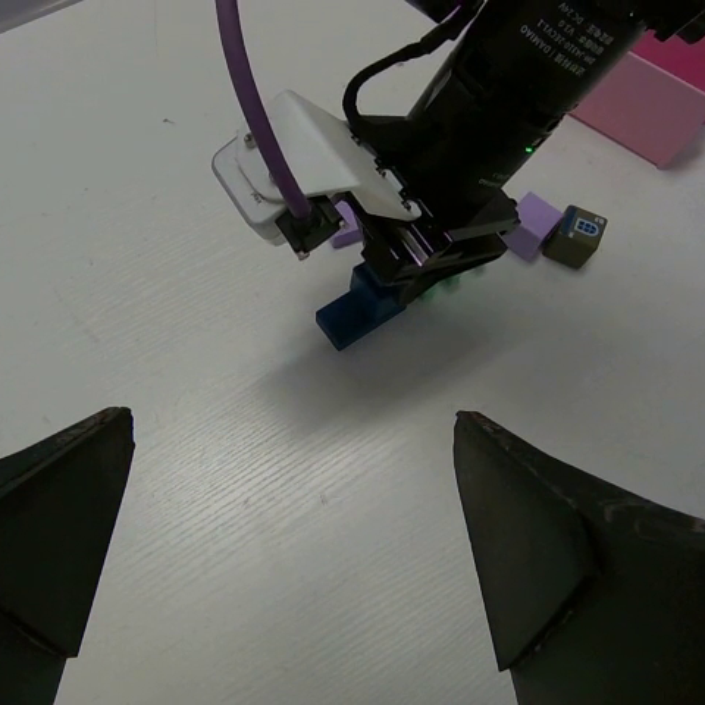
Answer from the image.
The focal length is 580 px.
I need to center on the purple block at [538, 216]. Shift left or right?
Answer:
Right.
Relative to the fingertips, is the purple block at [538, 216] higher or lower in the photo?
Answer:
Higher.
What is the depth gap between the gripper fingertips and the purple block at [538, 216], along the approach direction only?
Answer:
0.256 m.
